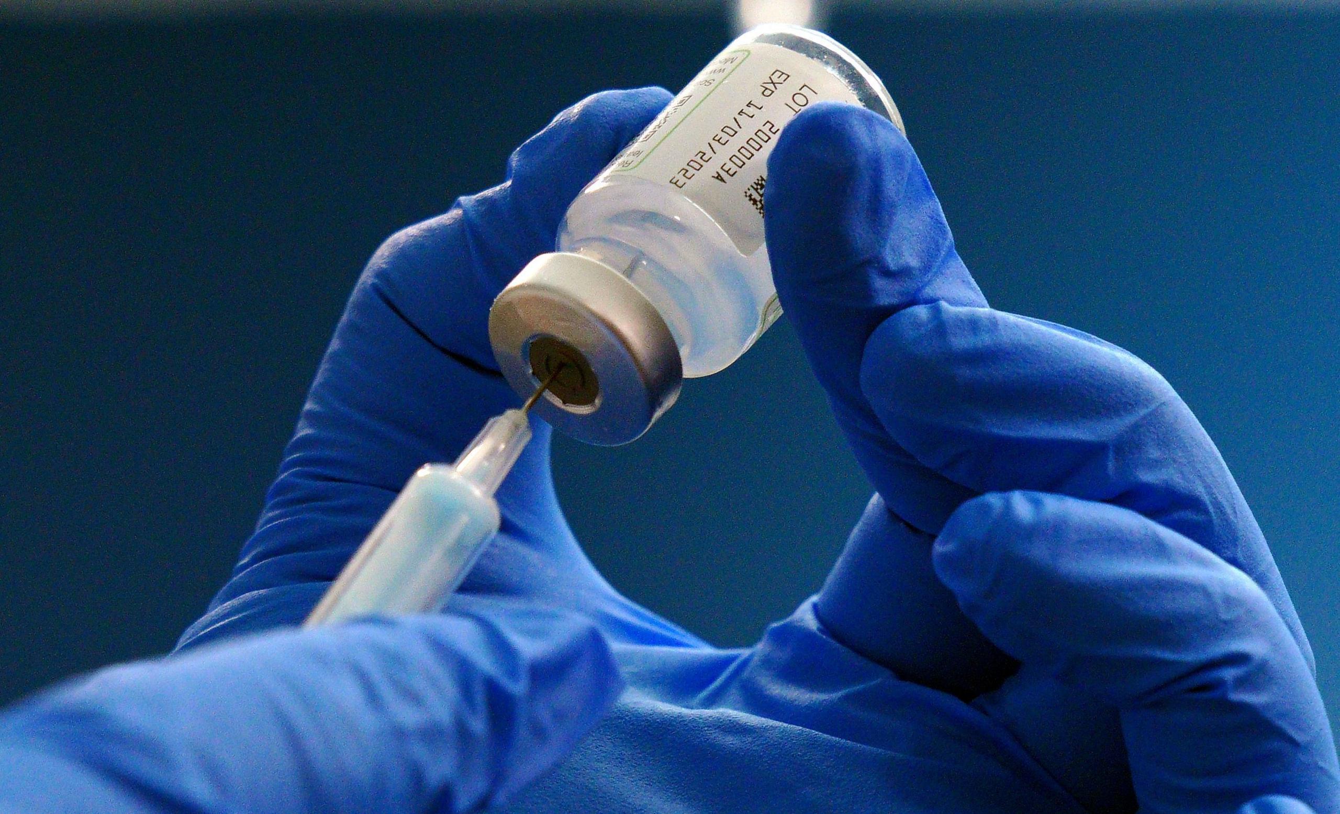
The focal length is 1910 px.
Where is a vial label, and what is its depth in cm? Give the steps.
Position in the image: (730, 132)
Opposite edges: (677, 188), (805, 56)
Size in pixels = sqrt((805 - 677)^2 + (188 - 56)^2) = 184 px
Physical size ≈ 2.0 cm
Distance from the camera = focal length * physical size / size in pixels = 1910 * 2.0 / 184 = 20.8 cm
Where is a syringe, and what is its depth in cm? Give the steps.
Position in the image: (432, 528)
Opposite edges: (314, 625), (558, 370)
Size in pixels = sqrt((558 - 314)^2 + (625 - 370)^2) = 353 px
Physical size ≈ 3.2 cm
Distance from the camera = focal length * physical size / size in pixels = 1910 * 3.2 / 353 = 17.3 cm
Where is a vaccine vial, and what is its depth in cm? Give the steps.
Position in the image: (670, 243)
Opposite edges: (546, 420), (819, 34)
Size in pixels = sqrt((819 - 546)^2 + (420 - 34)^2) = 473 px
Physical size ≈ 5.0 cm
Distance from the camera = focal length * physical size / size in pixels = 1910 * 5.0 / 473 = 20.2 cm
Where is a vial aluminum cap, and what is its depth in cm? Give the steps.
Position in the image: (586, 349)
Opposite edges: (516, 277), (656, 419)
Size in pixels = sqrt((656 - 516)^2 + (419 - 277)^2) = 199 px
Physical size ≈ 2.0 cm
Distance from the camera = focal length * physical size / size in pixels = 1910 * 2.0 / 199 = 19.2 cm
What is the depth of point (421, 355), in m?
0.248
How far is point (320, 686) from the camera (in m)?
0.154
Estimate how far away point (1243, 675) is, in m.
0.188
